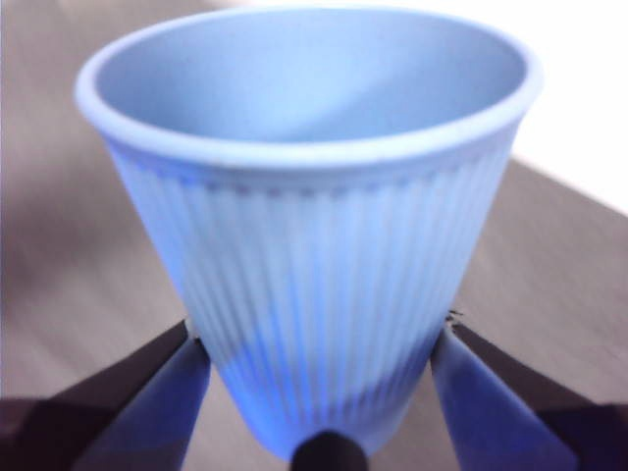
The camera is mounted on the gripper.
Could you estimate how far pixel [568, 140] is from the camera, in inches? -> Around 25.1 in.
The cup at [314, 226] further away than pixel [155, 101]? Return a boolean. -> False
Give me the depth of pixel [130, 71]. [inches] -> Looks like 3.3 in.
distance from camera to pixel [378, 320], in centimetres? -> Estimated at 7.6 cm.
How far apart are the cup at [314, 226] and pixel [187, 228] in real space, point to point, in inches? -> That's roughly 0.7 in.
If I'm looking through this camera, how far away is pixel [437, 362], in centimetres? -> Depth: 11.8 cm.
